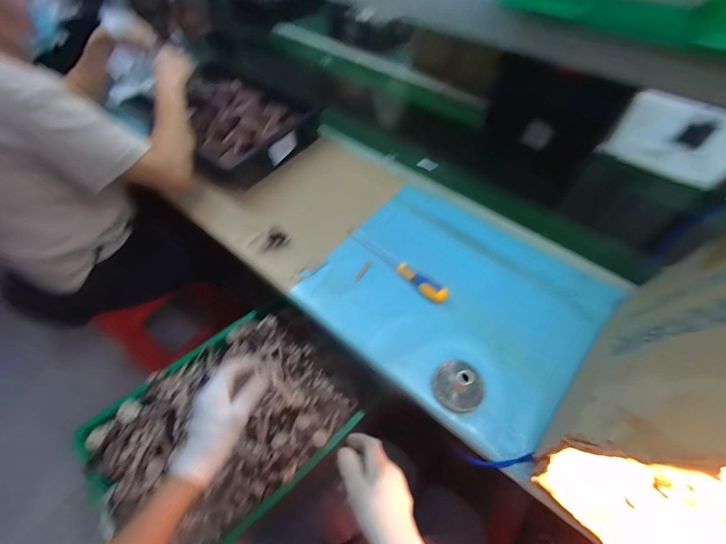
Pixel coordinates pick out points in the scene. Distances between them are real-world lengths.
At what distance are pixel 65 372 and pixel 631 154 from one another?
6.849 ft

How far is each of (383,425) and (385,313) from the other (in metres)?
0.288

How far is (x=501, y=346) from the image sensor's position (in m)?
0.555

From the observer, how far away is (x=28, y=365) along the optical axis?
3.858ft

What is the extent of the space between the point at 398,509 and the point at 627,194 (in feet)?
2.689

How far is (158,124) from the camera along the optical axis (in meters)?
0.655

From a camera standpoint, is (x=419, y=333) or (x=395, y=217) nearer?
(x=419, y=333)

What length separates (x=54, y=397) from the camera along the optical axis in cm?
121.8

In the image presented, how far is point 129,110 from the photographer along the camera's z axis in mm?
861

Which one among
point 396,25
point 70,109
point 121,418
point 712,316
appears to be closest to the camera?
point 712,316

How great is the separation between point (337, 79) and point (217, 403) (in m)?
1.784

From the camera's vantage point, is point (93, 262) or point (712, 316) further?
point (93, 262)

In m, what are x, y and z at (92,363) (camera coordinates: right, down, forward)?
(-1.069, 0.361, 1.228)

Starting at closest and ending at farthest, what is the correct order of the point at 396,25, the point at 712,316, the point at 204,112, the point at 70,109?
the point at 712,316
the point at 70,109
the point at 204,112
the point at 396,25

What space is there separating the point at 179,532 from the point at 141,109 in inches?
39.87

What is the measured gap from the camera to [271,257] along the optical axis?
25.48 inches

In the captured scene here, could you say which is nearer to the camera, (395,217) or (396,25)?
(395,217)

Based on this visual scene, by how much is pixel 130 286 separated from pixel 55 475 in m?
0.948

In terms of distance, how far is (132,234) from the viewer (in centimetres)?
75.9

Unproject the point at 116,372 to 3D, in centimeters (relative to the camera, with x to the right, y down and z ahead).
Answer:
(-99.8, 40.8, 125.8)

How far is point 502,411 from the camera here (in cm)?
48.4

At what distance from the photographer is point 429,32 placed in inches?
41.82

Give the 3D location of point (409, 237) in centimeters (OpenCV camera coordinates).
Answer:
(10.3, -7.7, 69.1)
